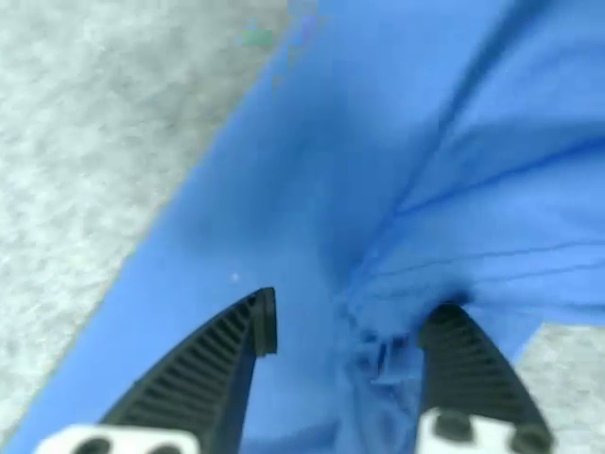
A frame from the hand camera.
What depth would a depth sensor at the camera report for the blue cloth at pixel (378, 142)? 13.2 cm.
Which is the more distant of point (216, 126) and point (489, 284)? Point (216, 126).
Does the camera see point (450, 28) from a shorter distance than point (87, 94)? Yep.
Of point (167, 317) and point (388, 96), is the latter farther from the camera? Nope.
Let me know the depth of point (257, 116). 14.5 cm.
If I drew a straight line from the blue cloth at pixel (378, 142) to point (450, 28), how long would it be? 3.8 cm.
